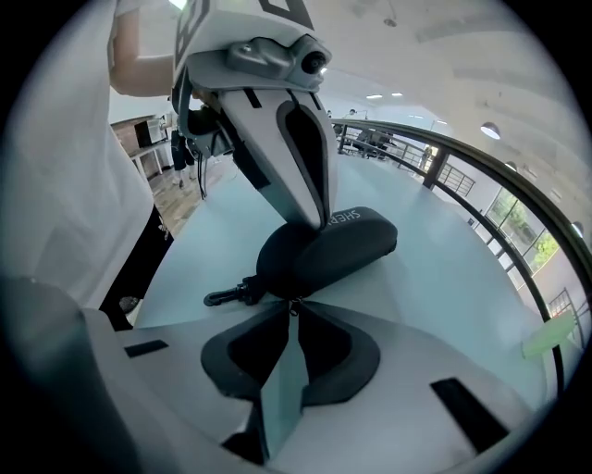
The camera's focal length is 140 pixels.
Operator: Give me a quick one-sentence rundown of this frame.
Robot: A fisheye wrist view of a gripper at a dark zip-style case with a clip on a pale table, with another gripper-like device above it and a railing and bright room behind.
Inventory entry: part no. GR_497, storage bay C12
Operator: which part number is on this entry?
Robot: GR_497
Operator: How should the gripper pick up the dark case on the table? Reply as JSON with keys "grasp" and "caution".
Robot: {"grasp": "close the jaws gently across the narrow sides of the body", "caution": "avoid snagging the attached clip and don't squeeze hard in case something fragile is inside"}
Operator: Compute the depth of the case at (328, 247) in camera coordinates.
Robot: About 111 millimetres from the camera.
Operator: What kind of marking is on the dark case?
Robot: Light printed lettering
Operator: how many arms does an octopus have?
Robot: An octopus has eight arms.
